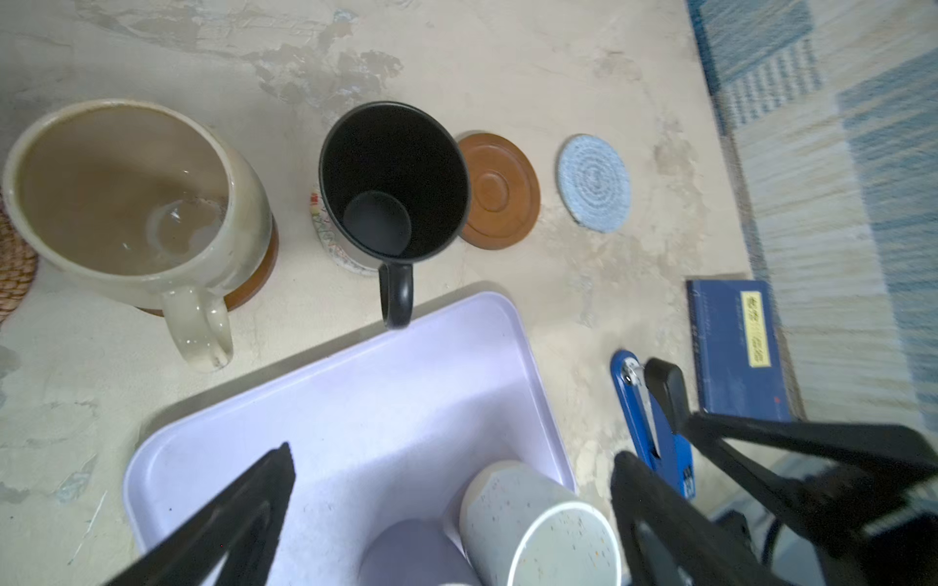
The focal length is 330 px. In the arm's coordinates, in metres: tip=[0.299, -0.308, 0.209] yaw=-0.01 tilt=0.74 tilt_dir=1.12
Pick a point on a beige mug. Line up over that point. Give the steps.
Beige mug: at (174, 202)
Spot straight below the gripper: (370, 393)
Error right in the image ~ -0.139 m
Error up in the image ~ 0.126 m
Image right, in the arm's axes = (cos(yaw), sin(yaw)) = (cos(-0.01), sin(-0.01)) = (1.000, -0.010)
Image up, in the arm's axes = (-sin(yaw), cos(yaw)) = (0.010, 1.000)
Move = error right * image right + error up * image up = -0.139 * (1.000, -0.010) + 0.126 * (0.010, 1.000) = (-0.138, 0.127) m
New position = tip + move = (0.299, -0.308) + (-0.138, 0.127) = (0.161, -0.181) m
Distance to move = sqrt((-0.138)**2 + 0.127**2) = 0.188 m
Already lined up (within 0.02 m)? 0.188 >= 0.02, so no
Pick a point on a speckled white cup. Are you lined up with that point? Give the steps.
Speckled white cup: at (535, 519)
Spot straight below the gripper: (370, 393)
Error right in the image ~ 0.091 m
Error up in the image ~ -0.065 m
Image right, in the arm's axes = (cos(yaw), sin(yaw)) = (cos(-0.01), sin(-0.01)) = (1.000, -0.010)
Image up, in the arm's axes = (-sin(yaw), cos(yaw)) = (0.010, 1.000)
Move = error right * image right + error up * image up = 0.091 * (1.000, -0.010) + (-0.065) * (0.010, 1.000) = (0.090, -0.066) m
New position = tip + move = (0.299, -0.308) + (0.090, -0.066) = (0.389, -0.374) m
Distance to move = sqrt(0.090**2 + (-0.066)**2) = 0.112 m
Lined up (within 0.02 m)? 0.112 >= 0.02, so no
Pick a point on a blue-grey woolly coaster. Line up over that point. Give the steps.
Blue-grey woolly coaster: at (591, 169)
Spot straight below the gripper: (370, 393)
Error right in the image ~ 0.234 m
Error up in the image ~ 0.221 m
Image right, in the arm's axes = (cos(yaw), sin(yaw)) = (cos(-0.01), sin(-0.01)) = (1.000, -0.010)
Image up, in the arm's axes = (-sin(yaw), cos(yaw)) = (0.010, 1.000)
Move = error right * image right + error up * image up = 0.234 * (1.000, -0.010) + 0.221 * (0.010, 1.000) = (0.236, 0.219) m
New position = tip + move = (0.299, -0.308) + (0.236, 0.219) = (0.535, -0.089) m
Distance to move = sqrt(0.236**2 + 0.219**2) = 0.322 m
Already lined up (within 0.02 m)? 0.322 >= 0.02, so no
